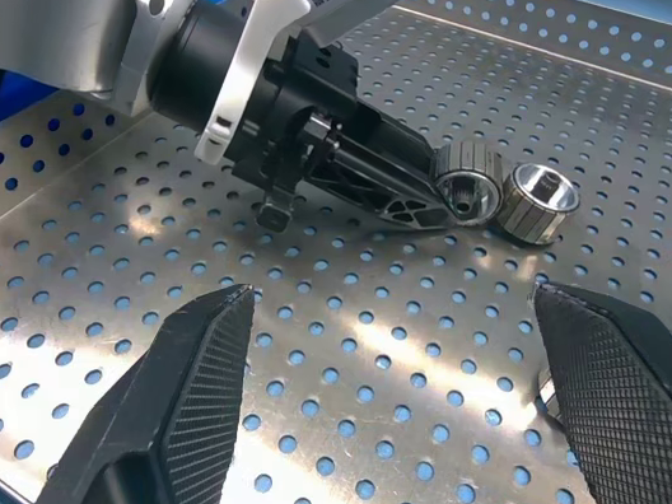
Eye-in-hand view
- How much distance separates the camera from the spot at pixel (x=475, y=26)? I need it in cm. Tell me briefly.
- Roughly 41.5 cm.
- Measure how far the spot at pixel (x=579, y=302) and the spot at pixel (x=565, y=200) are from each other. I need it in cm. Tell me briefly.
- Best guess: 17.2 cm.
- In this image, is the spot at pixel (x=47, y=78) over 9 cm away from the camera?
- yes
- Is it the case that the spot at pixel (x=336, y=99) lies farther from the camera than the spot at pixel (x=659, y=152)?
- no
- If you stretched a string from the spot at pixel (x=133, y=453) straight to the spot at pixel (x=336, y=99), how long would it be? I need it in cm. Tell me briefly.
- My estimate is 15.8 cm.
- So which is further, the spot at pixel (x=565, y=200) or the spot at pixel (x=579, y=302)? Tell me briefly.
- The spot at pixel (x=565, y=200) is more distant.
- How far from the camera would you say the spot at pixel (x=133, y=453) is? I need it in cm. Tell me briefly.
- Looks like 5.9 cm.
